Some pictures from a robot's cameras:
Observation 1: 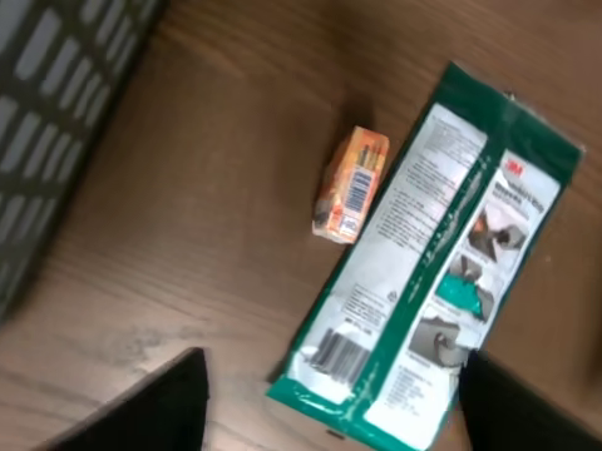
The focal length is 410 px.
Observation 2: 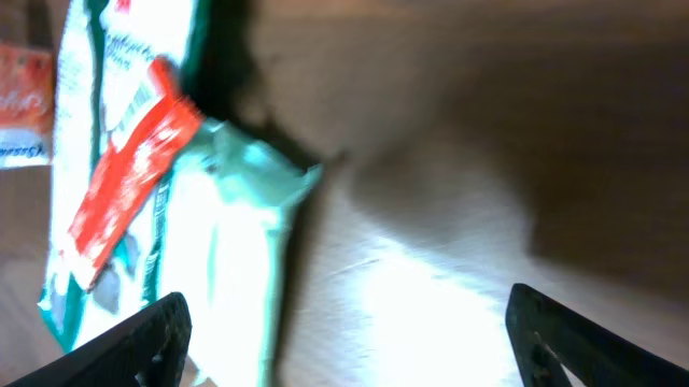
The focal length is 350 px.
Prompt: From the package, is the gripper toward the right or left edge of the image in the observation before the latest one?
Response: Left

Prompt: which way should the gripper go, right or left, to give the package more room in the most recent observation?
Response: Right

